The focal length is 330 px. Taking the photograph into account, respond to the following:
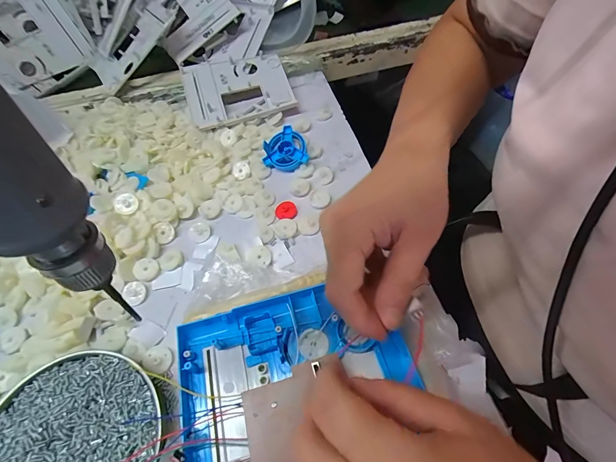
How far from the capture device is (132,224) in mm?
343

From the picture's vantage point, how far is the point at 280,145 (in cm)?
39.2

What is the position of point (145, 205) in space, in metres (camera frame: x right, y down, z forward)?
(-0.175, -0.028, 0.352)

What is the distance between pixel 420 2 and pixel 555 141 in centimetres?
60.4

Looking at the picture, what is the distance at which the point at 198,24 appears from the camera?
492 millimetres

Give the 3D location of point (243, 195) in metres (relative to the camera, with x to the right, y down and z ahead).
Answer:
(-0.075, -0.040, 0.376)

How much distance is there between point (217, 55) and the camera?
50.1cm

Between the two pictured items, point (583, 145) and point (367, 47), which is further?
point (367, 47)

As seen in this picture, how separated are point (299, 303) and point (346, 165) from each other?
7.50 inches

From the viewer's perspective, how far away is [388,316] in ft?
0.647

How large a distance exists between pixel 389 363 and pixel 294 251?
141mm

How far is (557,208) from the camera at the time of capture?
19.6 cm

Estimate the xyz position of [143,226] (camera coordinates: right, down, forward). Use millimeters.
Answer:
(-170, -5, 339)

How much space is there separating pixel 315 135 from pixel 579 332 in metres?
0.332

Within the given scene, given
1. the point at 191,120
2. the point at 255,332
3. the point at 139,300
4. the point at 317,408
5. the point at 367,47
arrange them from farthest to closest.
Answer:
the point at 367,47, the point at 191,120, the point at 139,300, the point at 255,332, the point at 317,408

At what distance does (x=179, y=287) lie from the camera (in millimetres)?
320

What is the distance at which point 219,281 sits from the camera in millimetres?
299

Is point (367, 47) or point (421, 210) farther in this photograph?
point (367, 47)

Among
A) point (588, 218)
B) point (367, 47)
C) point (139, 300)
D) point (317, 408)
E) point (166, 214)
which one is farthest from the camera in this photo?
point (367, 47)

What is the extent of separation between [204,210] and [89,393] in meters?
0.193

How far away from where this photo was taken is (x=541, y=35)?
220 millimetres

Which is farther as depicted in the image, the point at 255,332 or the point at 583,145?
the point at 255,332

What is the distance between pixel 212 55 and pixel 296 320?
442 millimetres
